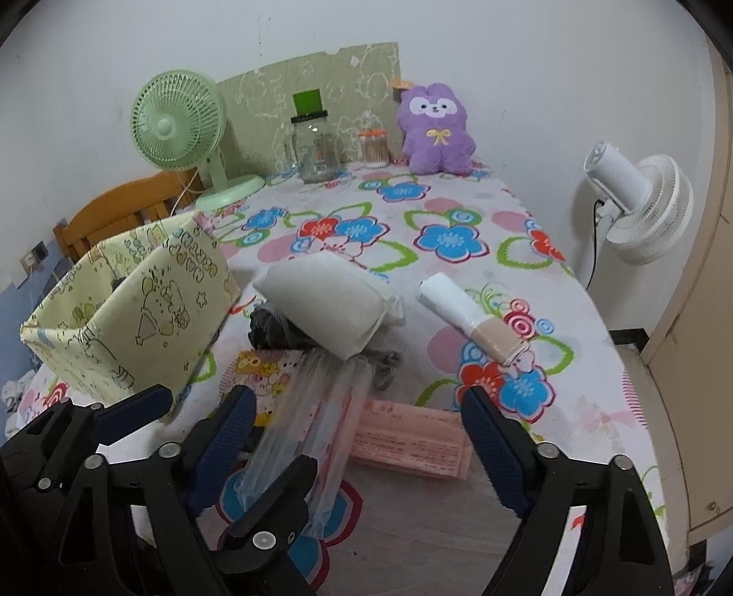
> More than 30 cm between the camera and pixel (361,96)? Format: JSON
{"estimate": true}
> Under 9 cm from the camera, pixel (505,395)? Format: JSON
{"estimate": false}
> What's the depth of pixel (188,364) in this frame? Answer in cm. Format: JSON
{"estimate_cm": 19.7}
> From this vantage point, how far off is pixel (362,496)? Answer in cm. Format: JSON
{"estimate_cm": 12.9}
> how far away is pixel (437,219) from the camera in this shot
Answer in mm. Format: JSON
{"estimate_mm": 353}
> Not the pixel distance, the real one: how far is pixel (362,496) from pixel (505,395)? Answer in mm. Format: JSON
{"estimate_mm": 104}
